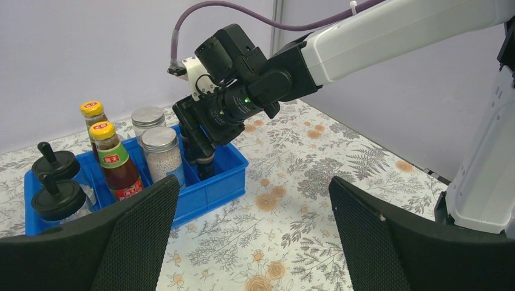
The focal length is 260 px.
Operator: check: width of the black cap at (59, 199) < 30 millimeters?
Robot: No.
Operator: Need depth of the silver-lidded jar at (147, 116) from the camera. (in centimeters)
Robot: 48.0 centimeters.
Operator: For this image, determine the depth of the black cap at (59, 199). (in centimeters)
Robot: 37.4 centimeters.
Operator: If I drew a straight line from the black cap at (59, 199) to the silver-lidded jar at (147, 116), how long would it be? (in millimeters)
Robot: 189 millimeters.
